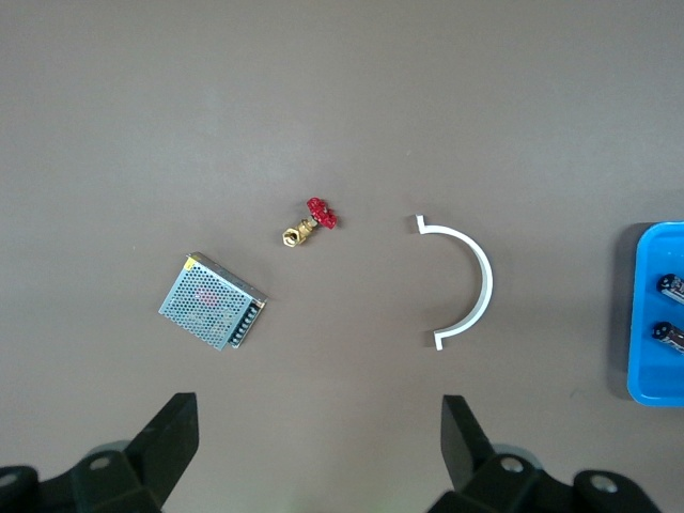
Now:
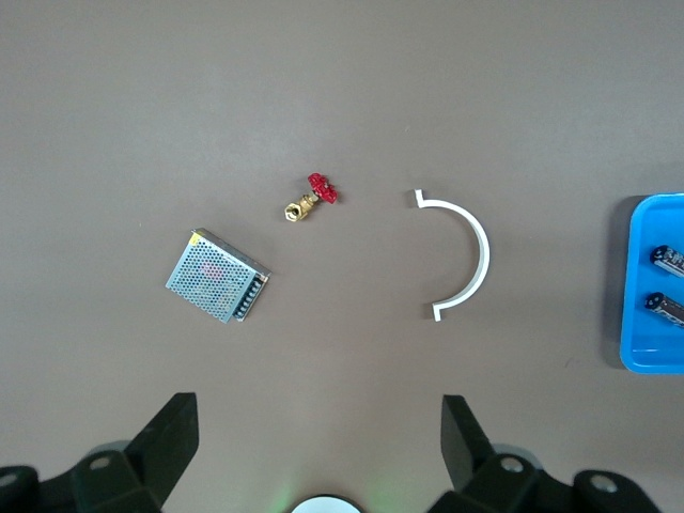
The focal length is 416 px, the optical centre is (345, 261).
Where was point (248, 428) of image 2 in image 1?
[242, 458]
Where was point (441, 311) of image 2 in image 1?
[443, 340]
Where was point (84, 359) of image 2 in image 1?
[73, 386]
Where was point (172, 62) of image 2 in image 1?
[170, 84]
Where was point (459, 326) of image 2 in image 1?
[461, 355]
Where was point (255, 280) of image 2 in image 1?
[252, 306]
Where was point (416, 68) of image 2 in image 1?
[418, 93]
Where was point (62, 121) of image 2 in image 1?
[56, 142]
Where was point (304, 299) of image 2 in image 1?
[301, 326]
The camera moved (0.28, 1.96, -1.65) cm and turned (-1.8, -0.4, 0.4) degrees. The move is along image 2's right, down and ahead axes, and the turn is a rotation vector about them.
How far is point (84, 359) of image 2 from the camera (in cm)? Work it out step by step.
In image 1: (73, 386)
Lens distortion: small
Corrected for the turn = (73, 386) rotated by (1.8, 0.4, -0.4) degrees = (80, 373)
Shift in y = 373 - 359 = 14 px
Pixels from centre = 373 - 261 = 112 px
Depth = (focal length * move down - pixels from centre * move ahead) / shift = (416 * 1.96 - 112 * (-1.65)) / 14 = (815.36 - (-184.8)) / 14 = 1000.16 / 14 = 71.4 cm
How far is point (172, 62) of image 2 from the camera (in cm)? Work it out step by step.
In image 1: (170, 84)
Lens distortion: small
Corrected for the turn = (170, 84) rotated by (1.8, 0.4, -0.4) degrees = (170, 70)
Shift in y = 70 - 62 = 8 px, too small to triangulate
Depth by eye: about 60.1 cm
